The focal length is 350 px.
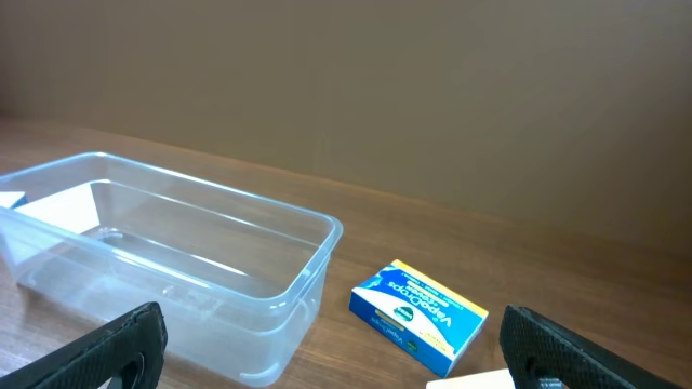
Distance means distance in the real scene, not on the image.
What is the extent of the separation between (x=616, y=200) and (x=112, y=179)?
0.708 metres

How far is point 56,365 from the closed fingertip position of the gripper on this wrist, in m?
0.060

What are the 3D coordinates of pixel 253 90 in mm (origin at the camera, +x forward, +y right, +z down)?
(622, -158, -184)

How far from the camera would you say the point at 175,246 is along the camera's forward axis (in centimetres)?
41.4

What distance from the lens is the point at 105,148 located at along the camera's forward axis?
673mm

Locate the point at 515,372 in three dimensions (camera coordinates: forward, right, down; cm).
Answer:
(9.0, 4.4, 4.6)

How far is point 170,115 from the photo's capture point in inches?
27.22

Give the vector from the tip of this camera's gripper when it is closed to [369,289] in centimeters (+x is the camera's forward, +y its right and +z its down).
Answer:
(26.0, 2.7, 6.2)

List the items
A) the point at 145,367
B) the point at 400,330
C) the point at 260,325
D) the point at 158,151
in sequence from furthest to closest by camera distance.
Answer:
the point at 158,151
the point at 400,330
the point at 260,325
the point at 145,367

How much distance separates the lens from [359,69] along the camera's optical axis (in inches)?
22.05

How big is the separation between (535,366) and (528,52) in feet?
1.707

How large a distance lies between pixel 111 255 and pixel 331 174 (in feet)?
1.432

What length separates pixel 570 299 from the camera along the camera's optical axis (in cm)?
42.0

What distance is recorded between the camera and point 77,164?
377 mm

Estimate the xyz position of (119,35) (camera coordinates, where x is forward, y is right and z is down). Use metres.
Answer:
(0.644, -0.414, -0.294)

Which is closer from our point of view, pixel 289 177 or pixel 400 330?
pixel 400 330

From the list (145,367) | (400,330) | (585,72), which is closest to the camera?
(145,367)

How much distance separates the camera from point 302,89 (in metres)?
0.598

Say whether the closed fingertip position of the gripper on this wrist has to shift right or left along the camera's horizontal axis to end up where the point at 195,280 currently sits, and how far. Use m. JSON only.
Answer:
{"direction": "left", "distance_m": 0.097}

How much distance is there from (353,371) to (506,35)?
47.3cm

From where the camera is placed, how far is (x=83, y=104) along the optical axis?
736 mm

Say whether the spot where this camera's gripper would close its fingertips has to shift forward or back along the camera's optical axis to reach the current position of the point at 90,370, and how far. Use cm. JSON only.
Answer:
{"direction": "back", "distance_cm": 2.9}

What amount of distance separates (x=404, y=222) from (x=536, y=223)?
23.7 centimetres

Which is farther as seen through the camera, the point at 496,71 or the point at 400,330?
the point at 496,71

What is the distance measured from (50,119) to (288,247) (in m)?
0.767

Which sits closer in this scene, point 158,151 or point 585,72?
point 585,72

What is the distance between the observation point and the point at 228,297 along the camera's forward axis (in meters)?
0.225
